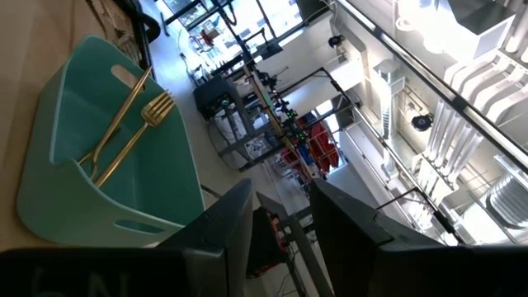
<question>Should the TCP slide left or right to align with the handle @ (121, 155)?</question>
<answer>left</answer>
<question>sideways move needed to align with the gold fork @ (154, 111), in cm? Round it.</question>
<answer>left: 15 cm</answer>
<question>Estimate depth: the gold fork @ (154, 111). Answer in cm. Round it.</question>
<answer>34 cm</answer>
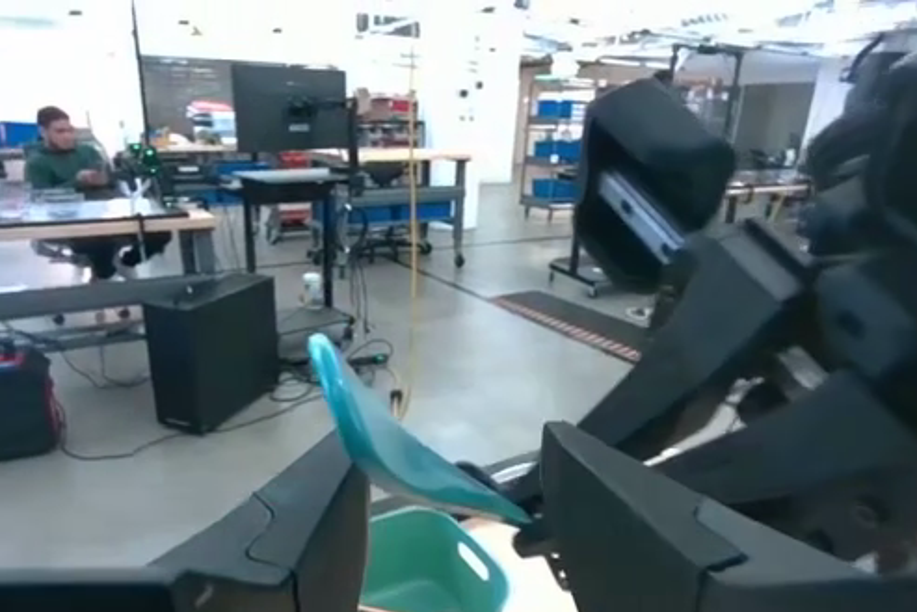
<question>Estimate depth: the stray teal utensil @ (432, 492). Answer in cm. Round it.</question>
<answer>10 cm</answer>
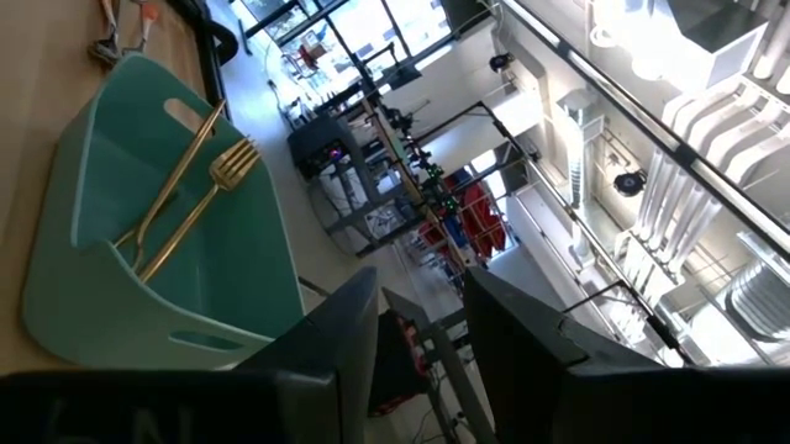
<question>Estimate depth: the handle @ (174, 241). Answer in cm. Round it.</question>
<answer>27 cm</answer>
